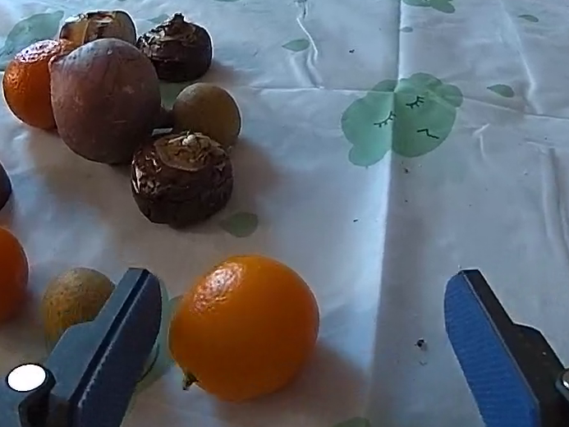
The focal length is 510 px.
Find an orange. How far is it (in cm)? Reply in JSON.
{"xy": [245, 324], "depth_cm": 11.0}
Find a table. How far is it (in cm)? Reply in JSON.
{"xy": [541, 154], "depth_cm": 19.1}
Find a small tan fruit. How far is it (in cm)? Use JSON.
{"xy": [75, 300], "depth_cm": 12.3}
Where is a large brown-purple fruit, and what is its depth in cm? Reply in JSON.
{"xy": [103, 98], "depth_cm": 17.1}
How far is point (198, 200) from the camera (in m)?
0.166
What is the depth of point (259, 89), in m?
0.231
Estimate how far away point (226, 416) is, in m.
0.117
